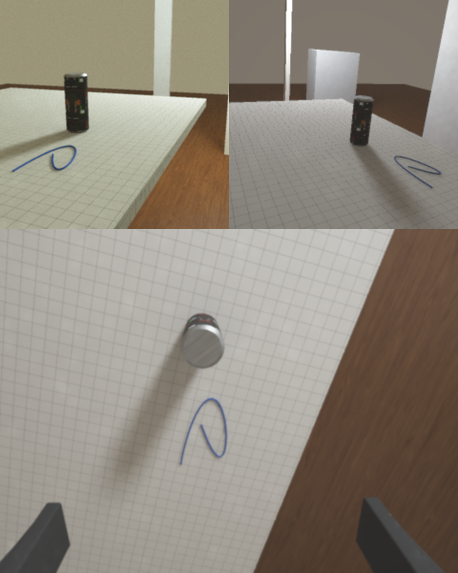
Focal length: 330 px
1. Between the spot at (19, 392) and the spot at (90, 249), what's the distance (centimetres)? Leave out the unit.
25.9
2. Which is closer to the camera if you compare the can at (202, 341) and the spot at (270, 309)?
can at (202, 341)
3. What distance is the spot at (407, 429) from the camera at (centimetres)? Leave out the unit.
134.3
4. Between the spot at (429, 403) and the spot at (19, 392), which is nearer the lens?
spot at (19, 392)
5. which of the spot at (90, 249) and the spot at (246, 372) does the camera see from farther away
spot at (246, 372)
6. How much distance separates the camera from the spot at (2, 359) (centimetres)? Leave out the unit.
50.6
